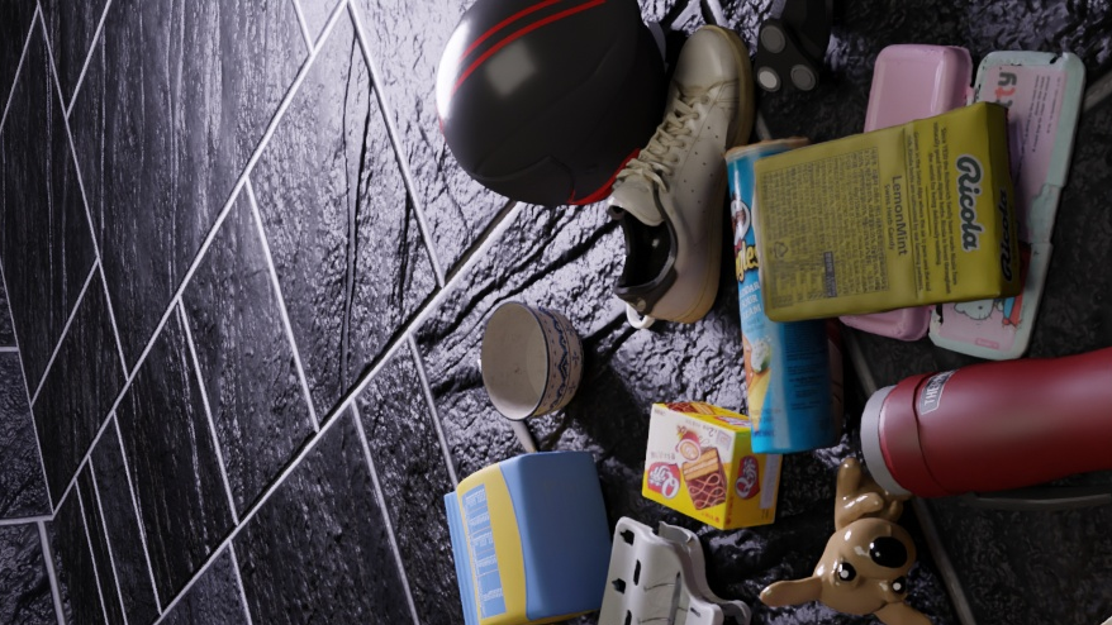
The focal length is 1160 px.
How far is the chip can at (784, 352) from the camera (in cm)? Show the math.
Opposite edges: (772, 140), (800, 452)
Physical span parallel to the image plane ≈ 23.6 cm
Apparent span = √((800 - 772)² + (452 - 140)²) = 313 px
Distance from the camera = focal length · physical span / apparent span = 1160 · 23.6 / 313 = 87.5 cm
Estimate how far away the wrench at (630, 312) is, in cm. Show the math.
Opposite edges: (651, 21), (639, 330)
Physical span parallel to the image plane ≈ 27.6 cm
Apparent span = √((651 - 639)² + (330 - 21)²) = 309 px
Distance from the camera = focal length · physical span / apparent span = 1160 · 27.6 / 309 = 103.6 cm
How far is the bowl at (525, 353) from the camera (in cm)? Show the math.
Opposite edges: (522, 301), (522, 421)
Physical span parallel to the image plane ≈ 11.6 cm
Apparent span = 421 - 301 = 120 px
Distance from the camera = focal length · physical span / apparent span = 1160 · 11.6 / 120 = 112.1 cm
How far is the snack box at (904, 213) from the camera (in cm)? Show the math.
Opposite edges: (755, 230), (1015, 196)
Physical span parallel to the image plane ≈ 17.5 cm
Apparent span = √((1015 - 755)² + (230 - 196)²) = 262 px
Distance from the camera = focal length · physical span / apparent span = 1160 · 17.5 / 262 = 77.5 cm
